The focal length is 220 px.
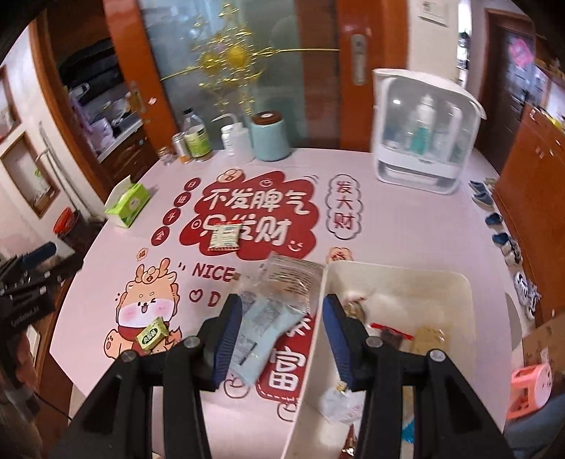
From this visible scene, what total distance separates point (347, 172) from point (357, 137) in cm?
15.8

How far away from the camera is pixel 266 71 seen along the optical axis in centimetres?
55.0

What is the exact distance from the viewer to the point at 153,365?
64mm

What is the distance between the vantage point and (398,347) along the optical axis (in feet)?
0.896

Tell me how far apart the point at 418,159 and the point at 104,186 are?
1.619 meters

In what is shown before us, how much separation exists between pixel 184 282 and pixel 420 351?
453 millimetres

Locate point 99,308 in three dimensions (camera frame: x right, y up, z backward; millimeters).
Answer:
(-459, -189, -387)

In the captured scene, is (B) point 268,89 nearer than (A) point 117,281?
No

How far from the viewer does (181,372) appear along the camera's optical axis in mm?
60

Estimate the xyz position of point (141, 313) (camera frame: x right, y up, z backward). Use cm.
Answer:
(-29.9, -17.3, -37.8)

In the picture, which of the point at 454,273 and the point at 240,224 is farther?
the point at 240,224

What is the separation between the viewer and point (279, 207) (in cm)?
52.5

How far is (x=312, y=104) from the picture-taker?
62.6 centimetres

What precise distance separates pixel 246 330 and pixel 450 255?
1.445 ft

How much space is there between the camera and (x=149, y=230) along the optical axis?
0.533m

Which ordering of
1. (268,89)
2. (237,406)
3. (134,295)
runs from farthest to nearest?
(268,89)
(134,295)
(237,406)

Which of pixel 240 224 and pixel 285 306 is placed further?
pixel 240 224

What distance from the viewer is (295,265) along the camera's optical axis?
1.182 ft

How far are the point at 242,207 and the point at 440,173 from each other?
1.667ft

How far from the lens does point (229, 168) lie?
0.667 meters

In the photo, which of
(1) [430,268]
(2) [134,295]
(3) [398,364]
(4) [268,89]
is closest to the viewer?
(3) [398,364]

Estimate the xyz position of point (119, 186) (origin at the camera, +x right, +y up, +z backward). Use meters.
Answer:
(-0.490, 0.137, -0.531)

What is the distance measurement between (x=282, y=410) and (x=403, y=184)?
580 millimetres
